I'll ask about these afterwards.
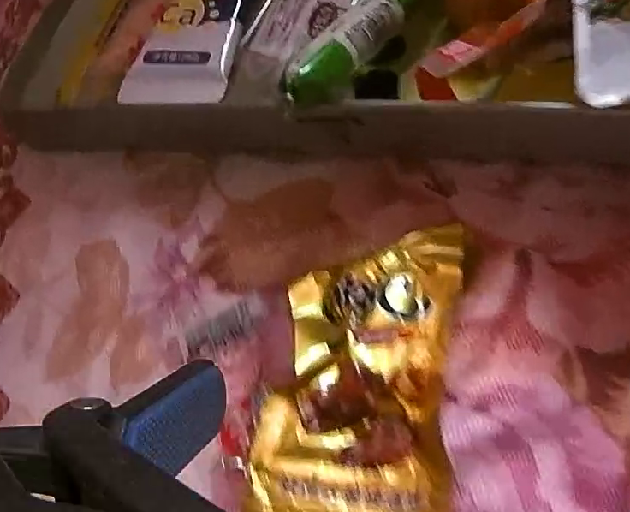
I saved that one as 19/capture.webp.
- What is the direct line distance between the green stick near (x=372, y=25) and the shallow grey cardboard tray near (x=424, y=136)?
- About 4 centimeters
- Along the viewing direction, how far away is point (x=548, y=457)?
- About 17 centimeters
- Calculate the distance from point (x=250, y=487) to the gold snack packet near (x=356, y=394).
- About 4 centimeters
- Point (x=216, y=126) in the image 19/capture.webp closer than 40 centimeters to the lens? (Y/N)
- Y
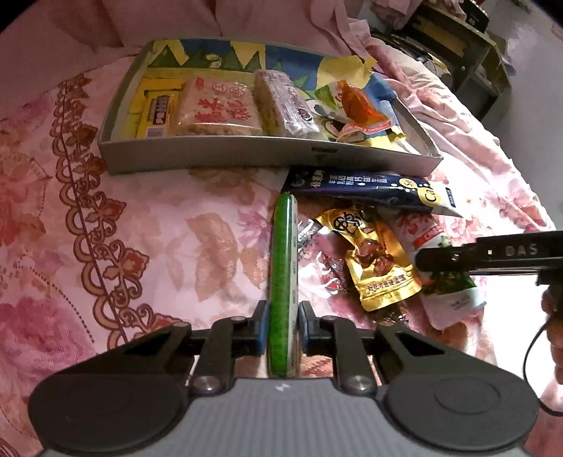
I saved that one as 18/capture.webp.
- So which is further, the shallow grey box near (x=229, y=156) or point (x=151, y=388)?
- The shallow grey box near (x=229, y=156)
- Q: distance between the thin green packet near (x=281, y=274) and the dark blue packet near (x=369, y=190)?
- About 11 centimeters
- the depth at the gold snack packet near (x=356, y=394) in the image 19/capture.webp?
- About 18 centimeters
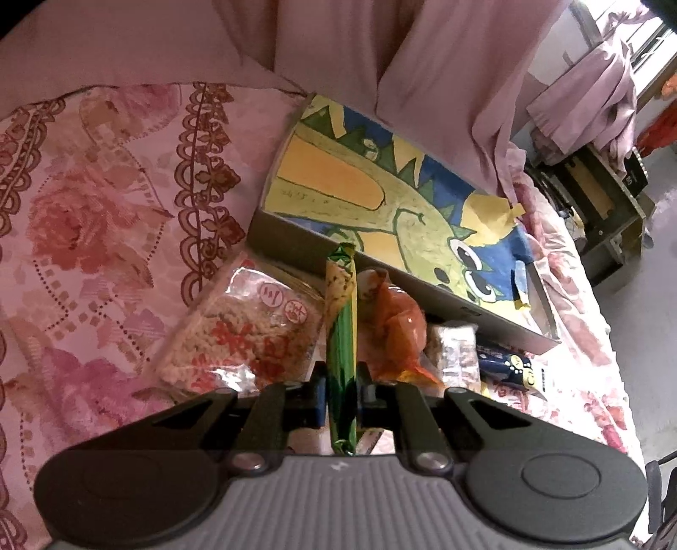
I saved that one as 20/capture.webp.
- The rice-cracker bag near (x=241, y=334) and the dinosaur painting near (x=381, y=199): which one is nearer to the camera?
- The rice-cracker bag
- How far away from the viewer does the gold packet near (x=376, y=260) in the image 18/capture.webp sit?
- About 20 centimeters
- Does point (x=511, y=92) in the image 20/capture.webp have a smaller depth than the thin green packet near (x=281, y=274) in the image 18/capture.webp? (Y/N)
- N
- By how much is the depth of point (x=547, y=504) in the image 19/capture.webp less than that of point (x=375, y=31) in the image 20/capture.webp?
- 21 centimeters
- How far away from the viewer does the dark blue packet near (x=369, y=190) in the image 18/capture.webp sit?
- About 21 centimeters
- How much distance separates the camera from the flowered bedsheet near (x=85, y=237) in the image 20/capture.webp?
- About 14 centimeters
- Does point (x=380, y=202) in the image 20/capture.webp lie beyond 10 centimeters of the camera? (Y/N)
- Y
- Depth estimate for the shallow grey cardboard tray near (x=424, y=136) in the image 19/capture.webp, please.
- About 21 centimeters
